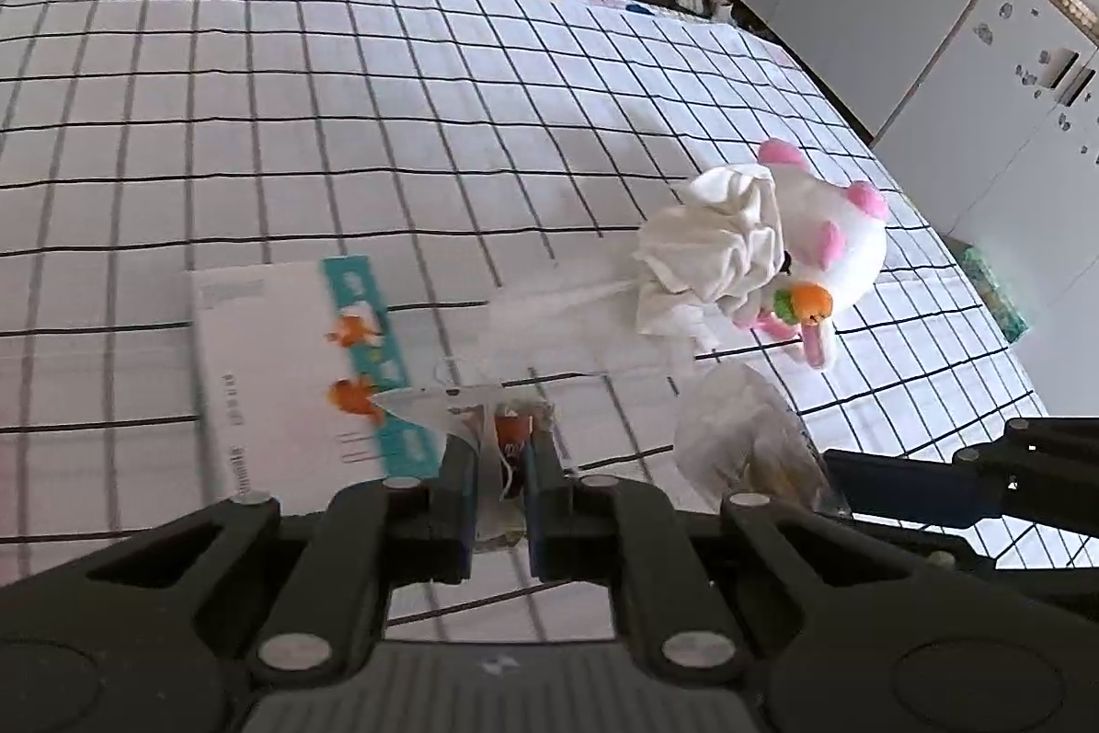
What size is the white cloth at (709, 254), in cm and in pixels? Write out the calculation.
Real size ≈ 9.8 cm
Edges: (706, 172), (713, 348)
Size in pixels = √((713 - 706)² + (348 - 172)²) = 176 px
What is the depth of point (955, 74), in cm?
173.2
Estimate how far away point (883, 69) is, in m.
1.977
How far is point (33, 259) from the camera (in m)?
0.274
